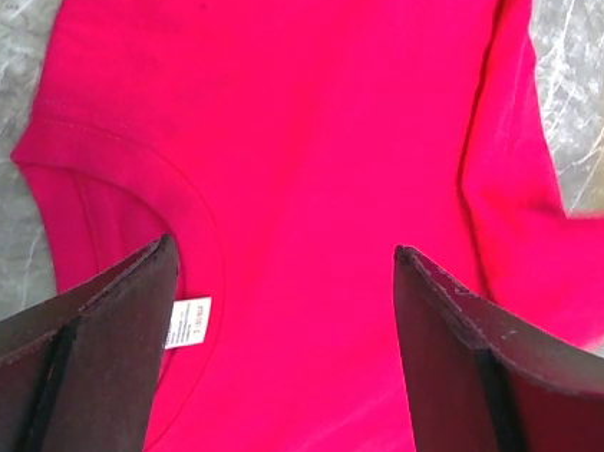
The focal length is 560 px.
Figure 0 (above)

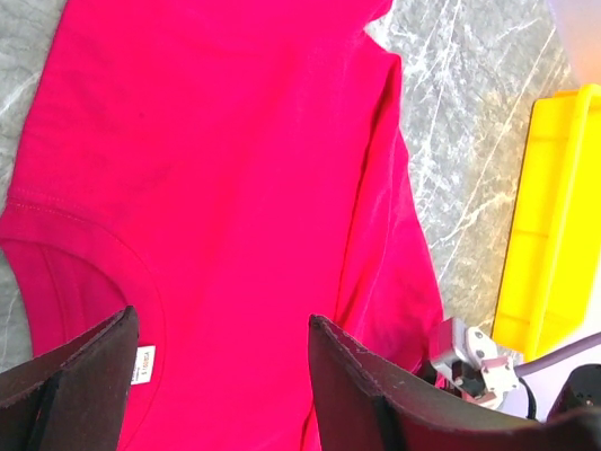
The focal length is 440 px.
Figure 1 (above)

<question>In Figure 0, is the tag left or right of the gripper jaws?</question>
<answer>left</answer>
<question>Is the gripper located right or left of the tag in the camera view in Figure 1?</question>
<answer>right</answer>
